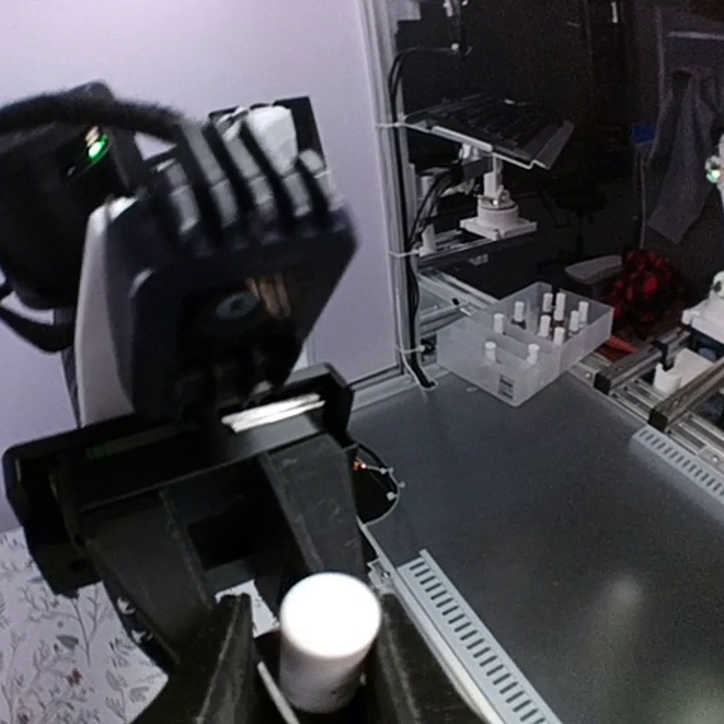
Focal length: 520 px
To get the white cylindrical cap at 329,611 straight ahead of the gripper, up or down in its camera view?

Up

